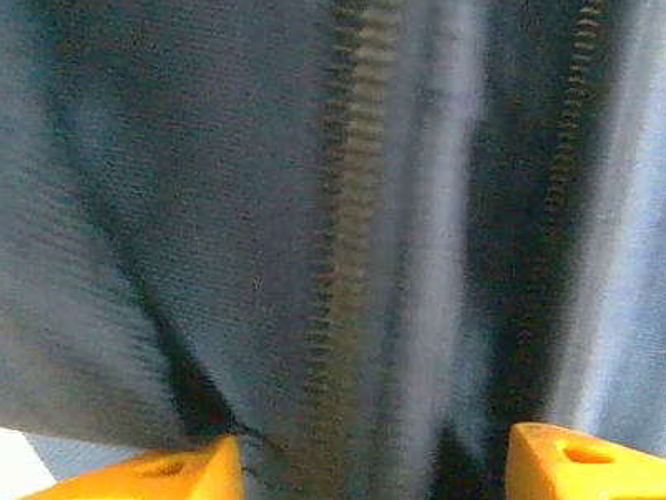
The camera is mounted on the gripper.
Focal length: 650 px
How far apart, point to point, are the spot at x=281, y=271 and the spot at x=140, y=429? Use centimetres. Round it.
3

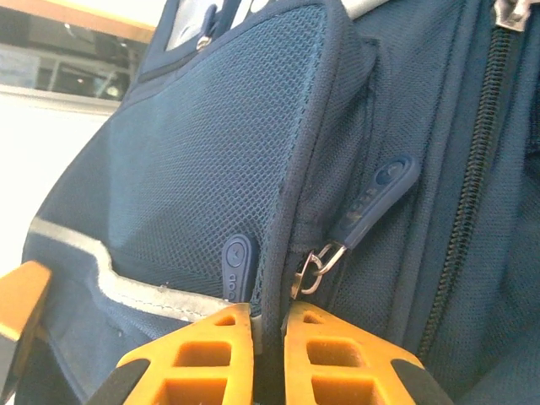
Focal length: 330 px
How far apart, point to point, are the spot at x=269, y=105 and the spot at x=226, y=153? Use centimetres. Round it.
2

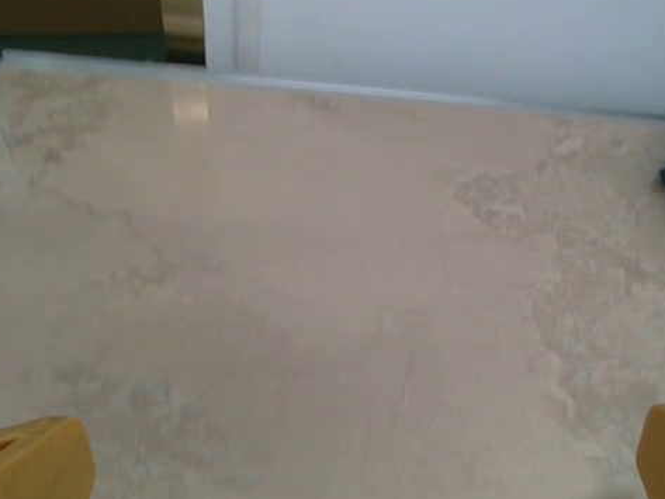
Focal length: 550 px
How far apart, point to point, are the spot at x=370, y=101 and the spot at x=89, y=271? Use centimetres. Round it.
33

